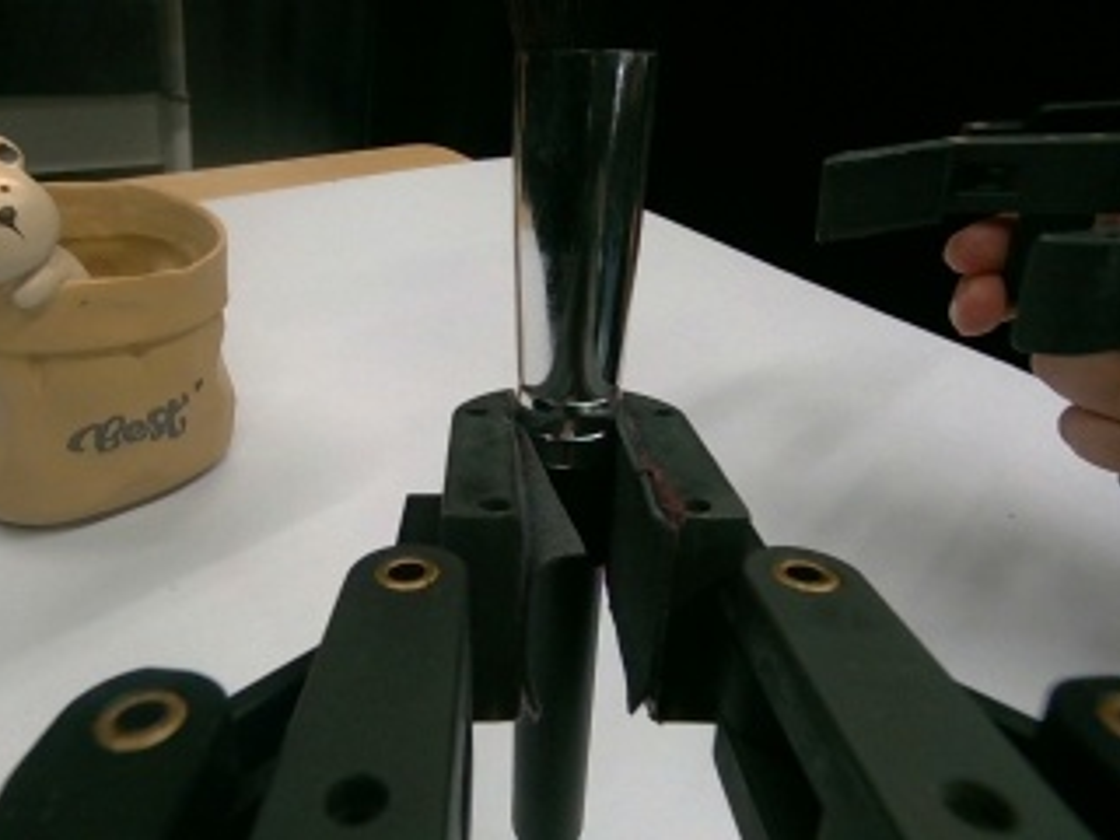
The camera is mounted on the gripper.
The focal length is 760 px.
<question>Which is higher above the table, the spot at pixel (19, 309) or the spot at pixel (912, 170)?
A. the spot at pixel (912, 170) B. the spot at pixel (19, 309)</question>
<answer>A.</answer>
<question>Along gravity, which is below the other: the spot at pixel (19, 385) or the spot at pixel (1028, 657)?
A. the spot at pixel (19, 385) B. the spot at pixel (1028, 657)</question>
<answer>B.</answer>
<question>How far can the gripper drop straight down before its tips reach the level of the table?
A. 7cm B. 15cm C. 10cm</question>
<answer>C.</answer>
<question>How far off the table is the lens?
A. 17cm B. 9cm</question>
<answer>A.</answer>
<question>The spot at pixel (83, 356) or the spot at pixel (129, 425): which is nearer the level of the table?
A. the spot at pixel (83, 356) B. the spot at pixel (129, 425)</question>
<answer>B.</answer>
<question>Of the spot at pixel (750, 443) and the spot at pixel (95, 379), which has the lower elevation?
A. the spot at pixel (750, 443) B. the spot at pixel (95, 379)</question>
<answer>A.</answer>
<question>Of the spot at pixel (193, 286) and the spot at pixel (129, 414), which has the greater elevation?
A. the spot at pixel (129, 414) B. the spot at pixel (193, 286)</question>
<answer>B.</answer>
